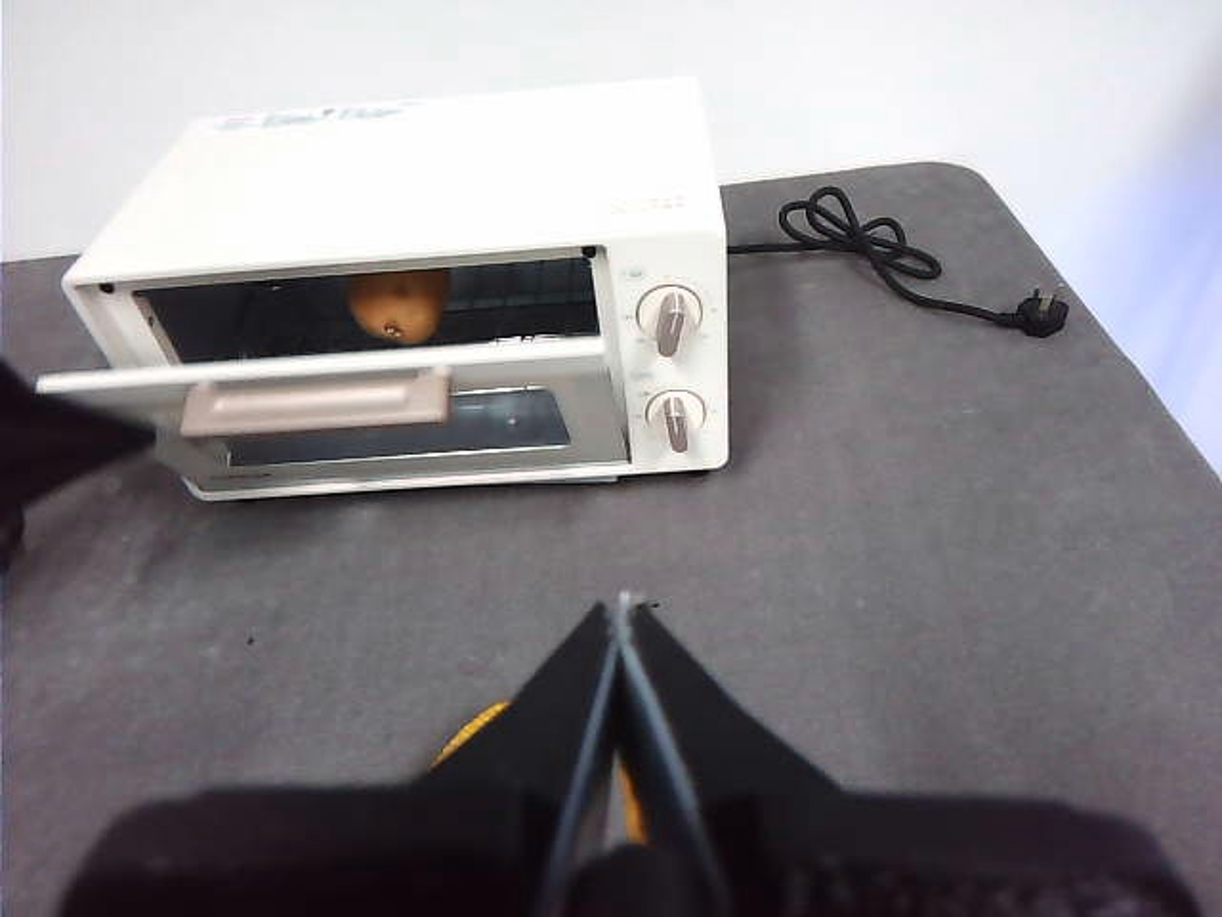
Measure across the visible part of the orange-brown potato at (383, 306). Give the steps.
Actual size ≈ 5.5 cm
Opposite edges: (350, 306), (443, 306)
Size in pixels = 443 − 350 = 93 px
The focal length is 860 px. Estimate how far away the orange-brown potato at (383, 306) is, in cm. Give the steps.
Distance from the camera = focal length × actual size ÷ size in pixels = 860 × 5.5 ÷ 93 = 50.9 cm
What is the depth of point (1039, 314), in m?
0.677
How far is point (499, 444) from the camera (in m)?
0.557
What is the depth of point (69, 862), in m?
0.436
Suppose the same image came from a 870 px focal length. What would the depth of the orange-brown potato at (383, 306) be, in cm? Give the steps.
Distance from the camera = focal length × actual size ÷ size in pixels = 870 × 5.5 ÷ 93 = 51.5 cm
